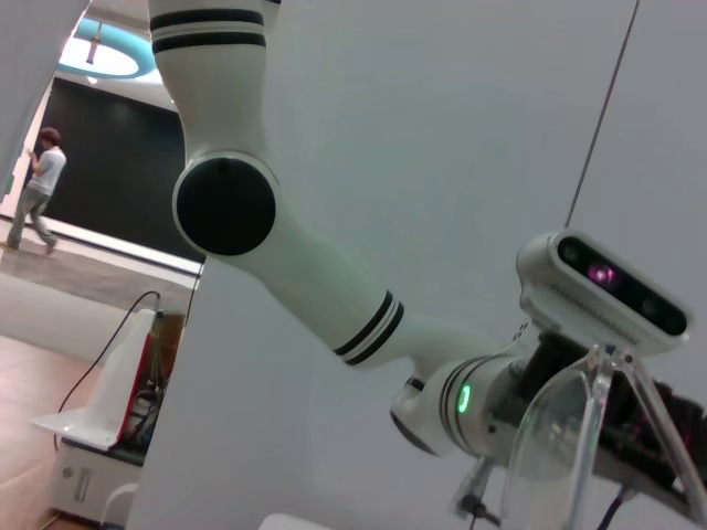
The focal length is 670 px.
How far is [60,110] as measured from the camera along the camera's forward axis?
566.3 centimetres

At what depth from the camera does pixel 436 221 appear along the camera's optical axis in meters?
0.750

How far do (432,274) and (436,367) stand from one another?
0.883 feet

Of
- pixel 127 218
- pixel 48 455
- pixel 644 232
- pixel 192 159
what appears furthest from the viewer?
pixel 127 218

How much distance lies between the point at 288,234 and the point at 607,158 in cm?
44.4

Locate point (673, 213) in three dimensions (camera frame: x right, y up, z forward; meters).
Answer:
(0.335, 0.057, 0.724)

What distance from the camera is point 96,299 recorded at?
5.396 m

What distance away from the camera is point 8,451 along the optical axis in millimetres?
2896

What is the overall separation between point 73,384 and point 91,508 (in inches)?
65.60

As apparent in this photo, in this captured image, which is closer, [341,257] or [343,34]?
[341,257]

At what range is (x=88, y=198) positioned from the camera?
5632mm

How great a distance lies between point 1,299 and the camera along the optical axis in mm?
4988

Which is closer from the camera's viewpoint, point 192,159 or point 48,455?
point 192,159

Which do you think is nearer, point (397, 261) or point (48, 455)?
point (397, 261)

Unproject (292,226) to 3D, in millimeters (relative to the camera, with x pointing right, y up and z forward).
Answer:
(-45, 26, 433)

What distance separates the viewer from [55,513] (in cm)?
251.8

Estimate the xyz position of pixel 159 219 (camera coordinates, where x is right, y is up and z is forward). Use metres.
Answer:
(-1.669, 0.395, 5.567)

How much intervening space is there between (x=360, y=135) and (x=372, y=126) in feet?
0.055

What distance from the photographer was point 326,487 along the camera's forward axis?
76.1cm

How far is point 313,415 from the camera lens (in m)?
0.764

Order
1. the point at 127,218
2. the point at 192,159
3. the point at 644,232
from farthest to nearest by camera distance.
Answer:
1. the point at 127,218
2. the point at 644,232
3. the point at 192,159

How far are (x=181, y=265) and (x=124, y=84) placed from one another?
1.557m

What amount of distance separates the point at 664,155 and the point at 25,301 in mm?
5222
